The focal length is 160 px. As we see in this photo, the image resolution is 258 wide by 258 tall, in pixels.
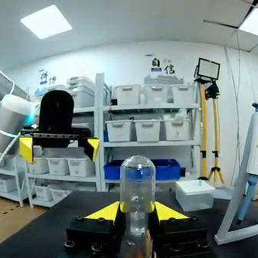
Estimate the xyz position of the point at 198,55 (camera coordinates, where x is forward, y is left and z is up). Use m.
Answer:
(2.307, -1.109, 1.244)

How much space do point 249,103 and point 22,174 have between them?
13.107 ft

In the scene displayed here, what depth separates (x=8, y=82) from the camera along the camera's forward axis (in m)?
0.52

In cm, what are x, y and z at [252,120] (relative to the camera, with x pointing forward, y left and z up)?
(25.0, -24.1, 2.3)

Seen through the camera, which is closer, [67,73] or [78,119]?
[78,119]

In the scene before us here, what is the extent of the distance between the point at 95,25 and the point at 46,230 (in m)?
2.47

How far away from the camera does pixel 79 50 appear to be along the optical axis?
101.69 inches

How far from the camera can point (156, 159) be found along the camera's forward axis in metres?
2.26

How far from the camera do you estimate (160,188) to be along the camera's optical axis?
2.03m

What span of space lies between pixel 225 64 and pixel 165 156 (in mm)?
1884

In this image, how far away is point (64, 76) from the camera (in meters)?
2.57

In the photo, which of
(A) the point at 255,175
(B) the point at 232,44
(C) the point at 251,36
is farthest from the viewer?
(B) the point at 232,44

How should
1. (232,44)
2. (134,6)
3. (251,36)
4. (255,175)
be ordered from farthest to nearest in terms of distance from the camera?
(232,44), (251,36), (134,6), (255,175)

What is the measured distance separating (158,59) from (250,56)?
6.083 ft

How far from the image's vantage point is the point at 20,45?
2098 mm

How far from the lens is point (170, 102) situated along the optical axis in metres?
1.86

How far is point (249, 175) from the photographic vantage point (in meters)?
0.19

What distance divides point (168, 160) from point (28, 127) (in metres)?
2.07

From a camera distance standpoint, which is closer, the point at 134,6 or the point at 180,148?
the point at 134,6

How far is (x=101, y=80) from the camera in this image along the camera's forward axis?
189.1 centimetres

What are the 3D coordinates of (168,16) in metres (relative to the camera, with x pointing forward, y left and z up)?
(1.777, -0.499, 1.561)

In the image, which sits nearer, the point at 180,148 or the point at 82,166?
the point at 82,166

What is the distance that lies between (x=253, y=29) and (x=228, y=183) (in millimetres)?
2487
